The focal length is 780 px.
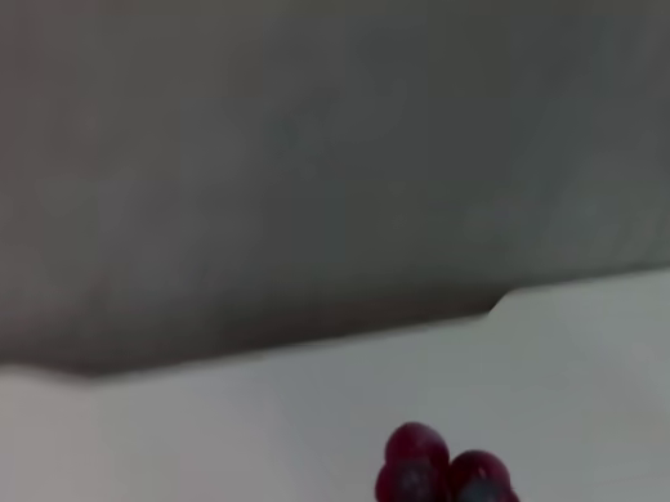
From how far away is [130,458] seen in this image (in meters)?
0.412

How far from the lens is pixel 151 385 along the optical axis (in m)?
0.461

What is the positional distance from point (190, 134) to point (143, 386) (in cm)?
14.9

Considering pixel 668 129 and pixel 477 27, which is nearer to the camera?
pixel 477 27

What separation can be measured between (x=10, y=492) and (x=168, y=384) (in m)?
0.108

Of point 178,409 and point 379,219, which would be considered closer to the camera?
point 178,409

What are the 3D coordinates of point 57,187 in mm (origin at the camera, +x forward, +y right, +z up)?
(434, -153, 35)

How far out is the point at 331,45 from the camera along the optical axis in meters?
0.447

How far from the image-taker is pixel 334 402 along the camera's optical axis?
1.581 ft

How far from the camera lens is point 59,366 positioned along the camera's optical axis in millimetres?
495

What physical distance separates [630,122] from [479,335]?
19.2 centimetres

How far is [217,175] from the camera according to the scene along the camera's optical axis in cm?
46.7

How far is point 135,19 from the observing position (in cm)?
39.9

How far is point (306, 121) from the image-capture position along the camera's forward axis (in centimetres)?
46.8

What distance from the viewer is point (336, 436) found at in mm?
458

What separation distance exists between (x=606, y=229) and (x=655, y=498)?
238mm

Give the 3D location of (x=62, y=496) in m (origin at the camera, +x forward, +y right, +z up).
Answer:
(0.386, -0.132, -0.119)

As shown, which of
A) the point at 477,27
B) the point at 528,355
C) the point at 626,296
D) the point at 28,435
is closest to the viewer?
the point at 28,435

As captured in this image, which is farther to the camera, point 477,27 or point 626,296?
point 626,296

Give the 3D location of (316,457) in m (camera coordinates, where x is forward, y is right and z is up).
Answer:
(0.442, -0.010, -0.116)

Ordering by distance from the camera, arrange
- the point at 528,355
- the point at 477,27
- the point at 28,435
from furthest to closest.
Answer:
the point at 528,355
the point at 477,27
the point at 28,435

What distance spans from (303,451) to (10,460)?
0.151 m

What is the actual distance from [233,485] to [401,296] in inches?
8.55
